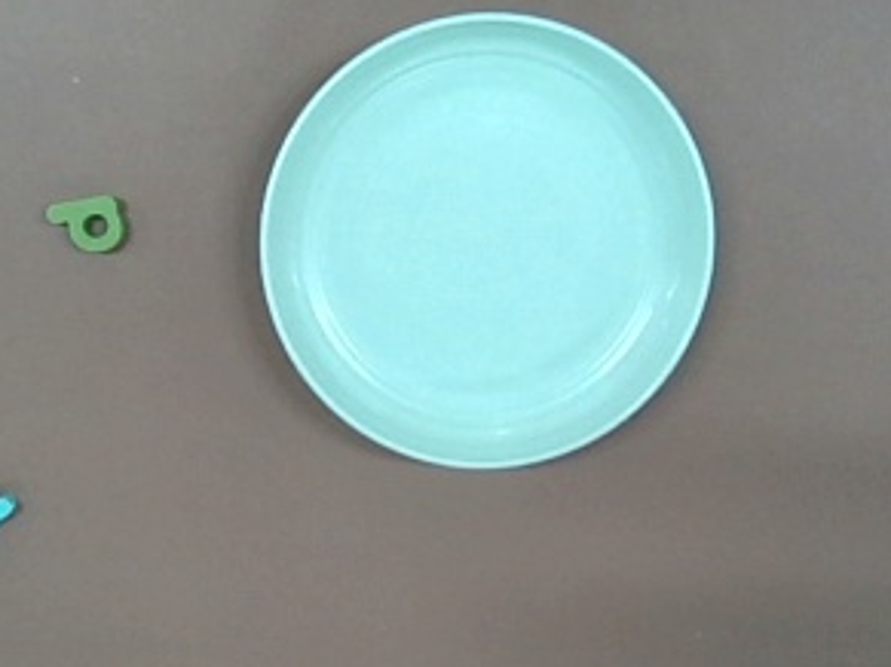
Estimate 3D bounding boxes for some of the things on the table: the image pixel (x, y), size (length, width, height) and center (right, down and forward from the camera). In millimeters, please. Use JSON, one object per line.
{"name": "turquoise plate", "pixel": [488, 240], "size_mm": [195, 194, 20], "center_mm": [18, -39, 540]}

